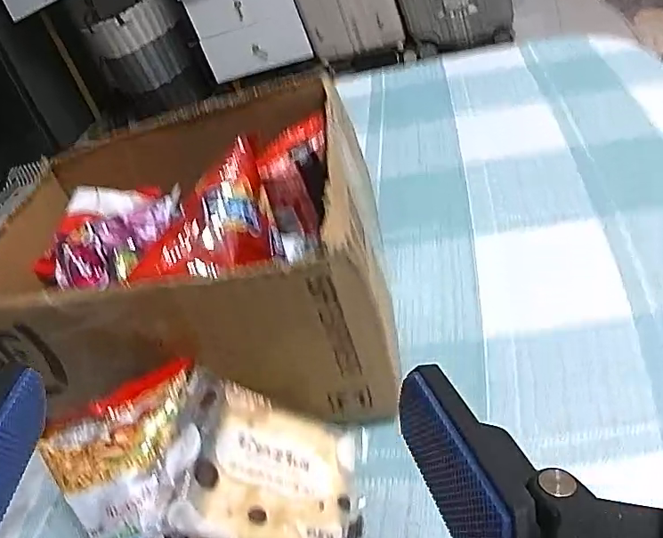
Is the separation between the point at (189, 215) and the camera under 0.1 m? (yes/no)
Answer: no
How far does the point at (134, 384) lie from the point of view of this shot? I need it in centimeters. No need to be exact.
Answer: roughly 20 cm
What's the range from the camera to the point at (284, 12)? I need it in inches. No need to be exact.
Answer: roughly 59 in
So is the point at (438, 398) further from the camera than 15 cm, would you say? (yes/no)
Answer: no
